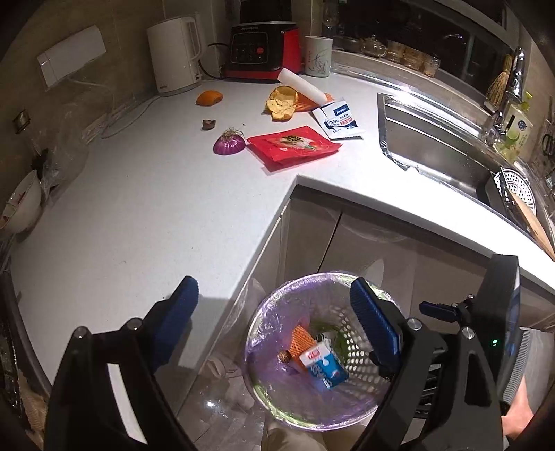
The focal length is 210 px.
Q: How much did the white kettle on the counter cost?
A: I can't tell the kettle's price from a photo.
Q: Range to the spot at (340, 347)? [mm] Digits only.
A: 460
Q: Need depth of the red wrapper at (295, 146) from the camera. [mm] Digits only.
A: 289
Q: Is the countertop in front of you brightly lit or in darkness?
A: Brightly lit
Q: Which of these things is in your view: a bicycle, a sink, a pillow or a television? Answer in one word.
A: Sink
Q: How much farther than the spot at (206, 354) is the spot at (374, 267) from the camera? [mm] Digits only.
A: 218
